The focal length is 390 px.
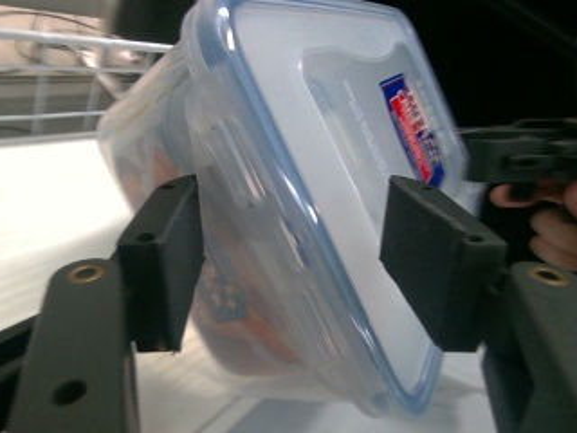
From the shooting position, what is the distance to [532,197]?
272 mm

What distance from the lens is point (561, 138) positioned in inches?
9.48

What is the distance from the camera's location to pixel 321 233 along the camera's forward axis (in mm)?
102

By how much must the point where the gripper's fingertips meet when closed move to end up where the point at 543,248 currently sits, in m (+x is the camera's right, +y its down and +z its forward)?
(0.177, 0.026, 0.170)

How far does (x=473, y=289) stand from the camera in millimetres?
85

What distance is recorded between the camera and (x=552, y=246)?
0.271 meters

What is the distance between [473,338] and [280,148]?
0.063 m

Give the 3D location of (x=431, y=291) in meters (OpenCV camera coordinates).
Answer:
(0.033, 0.017, 0.092)

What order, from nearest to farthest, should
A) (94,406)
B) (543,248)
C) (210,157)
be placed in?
1. (94,406)
2. (210,157)
3. (543,248)

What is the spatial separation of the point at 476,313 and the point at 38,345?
84 mm

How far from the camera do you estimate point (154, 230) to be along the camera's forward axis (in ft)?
0.271

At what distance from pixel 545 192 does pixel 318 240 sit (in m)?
0.233

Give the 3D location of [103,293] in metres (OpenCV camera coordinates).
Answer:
(-0.033, 0.014, 0.068)

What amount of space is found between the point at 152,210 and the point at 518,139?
195mm

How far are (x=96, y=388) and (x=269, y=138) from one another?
0.069 m

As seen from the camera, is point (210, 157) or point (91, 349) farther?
point (210, 157)

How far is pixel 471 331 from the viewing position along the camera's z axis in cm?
8.9

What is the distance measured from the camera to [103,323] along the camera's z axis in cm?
6.1

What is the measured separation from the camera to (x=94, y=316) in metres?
0.062

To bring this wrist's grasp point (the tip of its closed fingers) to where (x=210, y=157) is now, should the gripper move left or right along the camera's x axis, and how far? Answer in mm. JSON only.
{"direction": "left", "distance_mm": 22}

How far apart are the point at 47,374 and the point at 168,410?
0.291 metres

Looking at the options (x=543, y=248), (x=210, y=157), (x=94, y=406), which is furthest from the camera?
(x=543, y=248)

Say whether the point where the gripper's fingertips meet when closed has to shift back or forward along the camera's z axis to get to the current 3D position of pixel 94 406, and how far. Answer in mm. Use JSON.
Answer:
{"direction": "back", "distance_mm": 60}

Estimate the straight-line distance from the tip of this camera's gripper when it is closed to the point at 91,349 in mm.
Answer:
63

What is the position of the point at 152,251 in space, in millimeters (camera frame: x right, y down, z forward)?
(-28, 7, 78)
